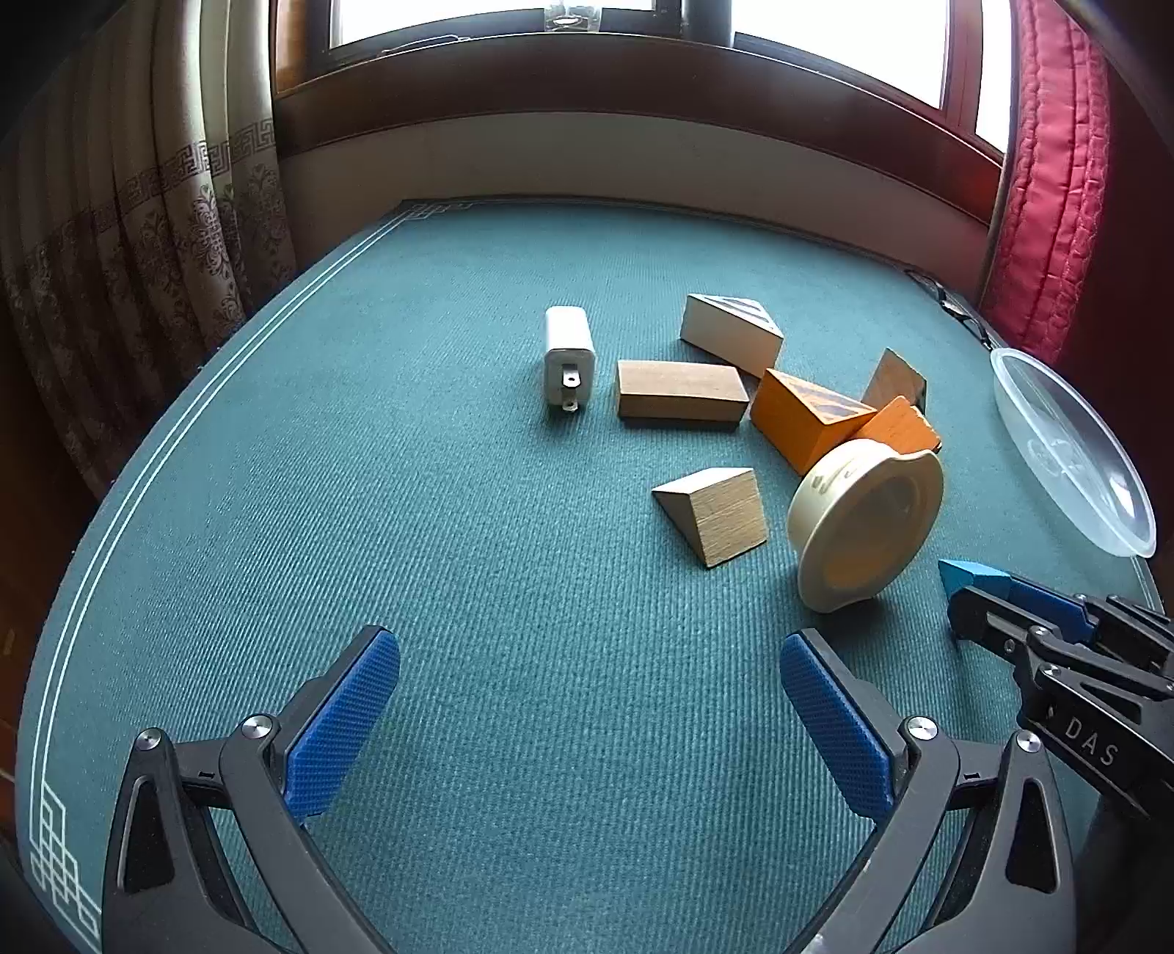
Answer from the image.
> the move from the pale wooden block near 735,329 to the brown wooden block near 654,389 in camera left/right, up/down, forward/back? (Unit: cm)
5.1 left, then 4.3 down, then 2.8 back
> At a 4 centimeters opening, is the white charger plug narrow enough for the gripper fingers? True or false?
True.
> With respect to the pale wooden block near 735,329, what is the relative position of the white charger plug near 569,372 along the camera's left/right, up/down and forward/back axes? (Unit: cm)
8.8 left, then 3.8 down, then 4.0 back
